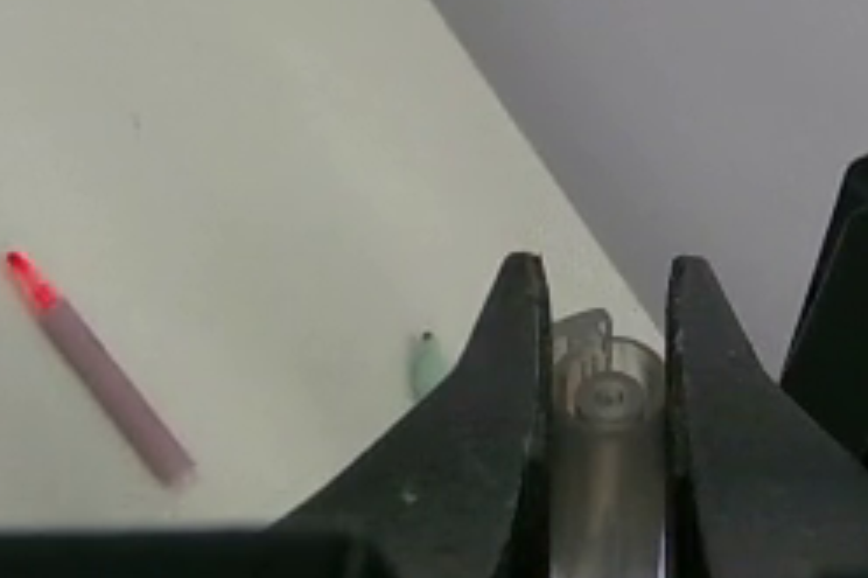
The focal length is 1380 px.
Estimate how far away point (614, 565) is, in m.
0.12
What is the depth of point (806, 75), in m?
0.83
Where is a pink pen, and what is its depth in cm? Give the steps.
Pixel: (75, 341)
Opposite edges: (7, 255), (184, 481)
Span in the image = sqrt((184 - 7)^2 + (481 - 255)^2) = 287 px
Physical span: about 10.2 cm
Depth = focal length * physical span / span in the image = 1380 * 10.2 / 287 = 49.0 cm
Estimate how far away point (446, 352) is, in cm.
64.9
